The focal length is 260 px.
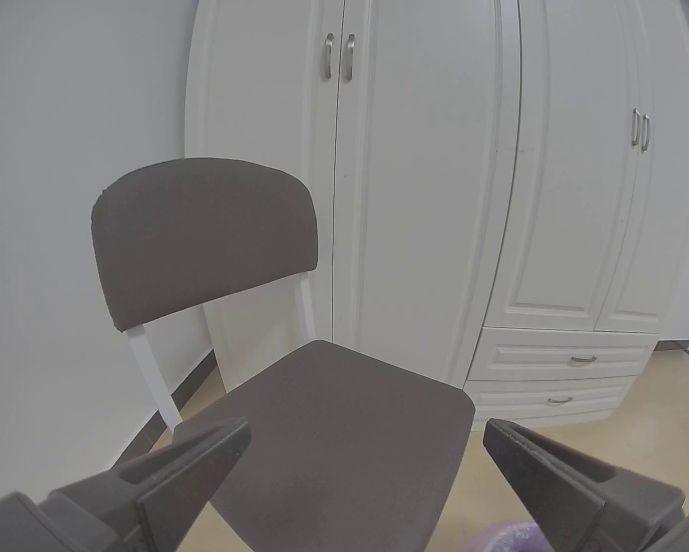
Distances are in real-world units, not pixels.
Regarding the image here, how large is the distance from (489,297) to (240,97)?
0.774 m

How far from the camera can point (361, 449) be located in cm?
29.6

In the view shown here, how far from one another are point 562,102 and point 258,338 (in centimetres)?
100.2

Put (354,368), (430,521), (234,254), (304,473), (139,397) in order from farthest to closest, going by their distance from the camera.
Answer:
(139,397)
(354,368)
(234,254)
(304,473)
(430,521)

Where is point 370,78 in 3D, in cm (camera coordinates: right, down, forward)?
(4.8, -42.2, 46.8)

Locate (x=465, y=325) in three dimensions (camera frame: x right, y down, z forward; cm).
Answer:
(31.4, 12.6, 61.4)

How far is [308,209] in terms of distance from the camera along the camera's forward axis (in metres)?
0.501

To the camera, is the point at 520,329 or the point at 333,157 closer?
the point at 333,157

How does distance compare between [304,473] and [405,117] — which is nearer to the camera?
[304,473]

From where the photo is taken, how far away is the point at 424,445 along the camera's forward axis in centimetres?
29.8

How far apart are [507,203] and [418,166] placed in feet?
0.725

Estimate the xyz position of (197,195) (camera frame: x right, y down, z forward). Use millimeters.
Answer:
(-203, -114, 324)

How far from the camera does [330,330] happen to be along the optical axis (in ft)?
2.214

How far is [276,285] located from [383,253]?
282 millimetres

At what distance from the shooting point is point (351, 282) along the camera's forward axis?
2.038 ft

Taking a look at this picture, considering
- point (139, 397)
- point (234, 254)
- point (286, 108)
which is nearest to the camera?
point (234, 254)

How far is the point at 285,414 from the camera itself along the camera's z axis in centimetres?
35.7

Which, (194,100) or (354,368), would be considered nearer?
(354,368)

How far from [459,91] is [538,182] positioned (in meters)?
0.272

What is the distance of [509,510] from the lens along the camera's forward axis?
44.7 centimetres

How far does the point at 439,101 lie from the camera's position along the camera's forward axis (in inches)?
18.22

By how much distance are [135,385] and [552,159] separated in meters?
1.302

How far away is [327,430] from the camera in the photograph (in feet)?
1.077
